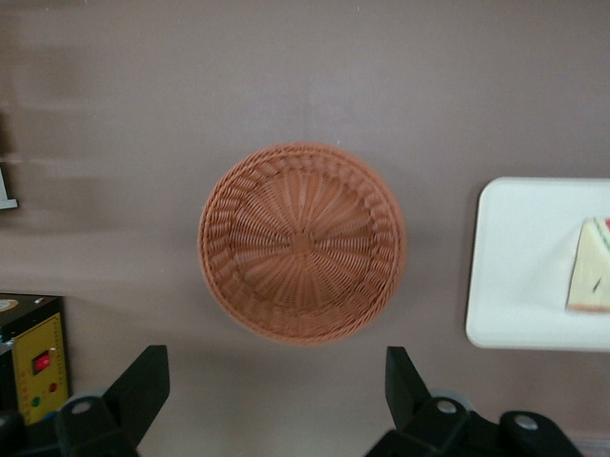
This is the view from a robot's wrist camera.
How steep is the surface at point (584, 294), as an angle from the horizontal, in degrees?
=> 16°
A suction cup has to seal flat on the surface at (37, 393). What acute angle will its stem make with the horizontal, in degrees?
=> 0°
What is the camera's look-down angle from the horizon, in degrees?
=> 80°
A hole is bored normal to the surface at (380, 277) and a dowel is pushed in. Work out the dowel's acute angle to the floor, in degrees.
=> 35°
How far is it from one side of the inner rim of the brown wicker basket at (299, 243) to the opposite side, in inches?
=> 10.8 inches
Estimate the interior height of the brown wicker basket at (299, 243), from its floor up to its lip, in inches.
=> 1.8 inches
